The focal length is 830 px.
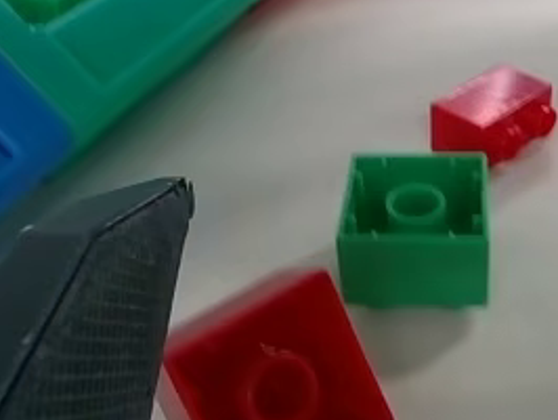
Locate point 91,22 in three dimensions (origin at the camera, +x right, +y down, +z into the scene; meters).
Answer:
(-0.051, -0.052, 0.234)

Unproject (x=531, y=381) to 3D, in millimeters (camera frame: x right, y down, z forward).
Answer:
(53, 36, 170)

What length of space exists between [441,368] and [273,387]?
0.150ft

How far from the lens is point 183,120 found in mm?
275

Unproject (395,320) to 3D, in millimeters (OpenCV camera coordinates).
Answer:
(27, 25, 189)

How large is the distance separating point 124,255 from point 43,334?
0.054 ft

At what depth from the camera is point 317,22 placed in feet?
1.049

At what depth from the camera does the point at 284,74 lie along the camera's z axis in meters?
0.290

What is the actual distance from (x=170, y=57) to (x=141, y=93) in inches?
0.69

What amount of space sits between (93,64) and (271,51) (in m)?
0.091

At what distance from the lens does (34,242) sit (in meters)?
0.081

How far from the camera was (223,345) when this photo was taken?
143 millimetres

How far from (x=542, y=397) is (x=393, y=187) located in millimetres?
60

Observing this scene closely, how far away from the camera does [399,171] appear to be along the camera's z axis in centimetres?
19.5

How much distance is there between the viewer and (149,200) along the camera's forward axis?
9.3 cm

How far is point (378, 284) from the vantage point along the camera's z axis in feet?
0.615

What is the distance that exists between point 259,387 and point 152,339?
0.191ft

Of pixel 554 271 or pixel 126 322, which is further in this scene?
pixel 554 271

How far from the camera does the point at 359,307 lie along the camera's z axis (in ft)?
0.635
